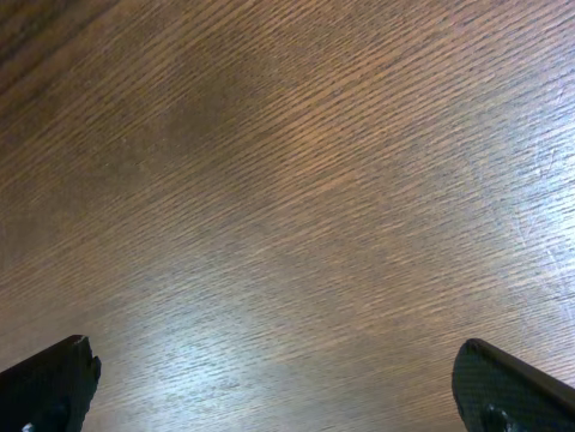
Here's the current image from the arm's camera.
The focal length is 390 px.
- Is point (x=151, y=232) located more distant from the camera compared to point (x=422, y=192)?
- Yes
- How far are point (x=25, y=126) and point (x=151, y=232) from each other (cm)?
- 8.0cm
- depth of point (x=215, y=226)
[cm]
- 18.8cm
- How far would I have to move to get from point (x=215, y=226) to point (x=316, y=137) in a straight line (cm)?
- 6.5cm
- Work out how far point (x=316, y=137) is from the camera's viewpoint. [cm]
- 16.3cm
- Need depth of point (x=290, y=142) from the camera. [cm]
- 16.6cm
